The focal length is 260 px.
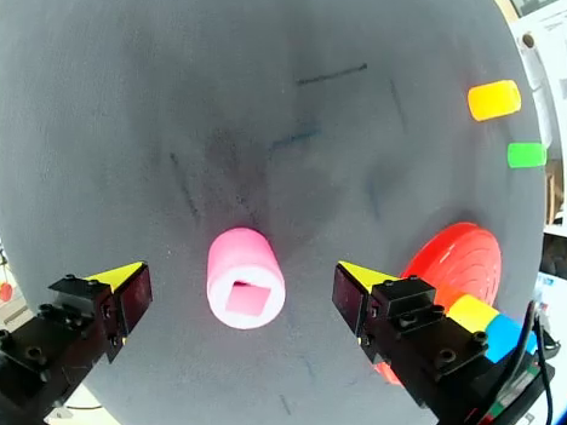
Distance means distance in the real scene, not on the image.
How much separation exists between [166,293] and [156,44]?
162 millimetres

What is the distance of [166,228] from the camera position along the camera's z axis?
0.467 feet

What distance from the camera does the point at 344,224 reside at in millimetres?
163

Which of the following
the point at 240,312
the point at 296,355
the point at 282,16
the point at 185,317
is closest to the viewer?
the point at 240,312

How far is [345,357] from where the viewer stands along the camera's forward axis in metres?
0.187

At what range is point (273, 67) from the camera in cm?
13.7

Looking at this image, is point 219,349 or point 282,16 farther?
point 219,349

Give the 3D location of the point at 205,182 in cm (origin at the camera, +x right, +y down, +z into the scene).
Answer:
(-4.5, -1.7, 14.2)

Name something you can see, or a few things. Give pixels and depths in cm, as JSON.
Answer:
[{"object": "pink cylinder", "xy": [246, 280], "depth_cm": 10.5}]

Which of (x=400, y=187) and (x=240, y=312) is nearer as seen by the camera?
(x=240, y=312)

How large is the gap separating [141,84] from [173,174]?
0.061 m

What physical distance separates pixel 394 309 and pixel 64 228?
0.191 metres

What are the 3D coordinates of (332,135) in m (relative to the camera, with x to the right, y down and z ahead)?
(0.031, -0.047, 0.151)

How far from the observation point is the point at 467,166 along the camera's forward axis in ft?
0.588

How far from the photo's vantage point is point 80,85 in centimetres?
11.2

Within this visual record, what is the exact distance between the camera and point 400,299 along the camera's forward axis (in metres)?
0.073

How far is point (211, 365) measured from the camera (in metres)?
0.166

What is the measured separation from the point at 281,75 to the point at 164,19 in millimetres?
88
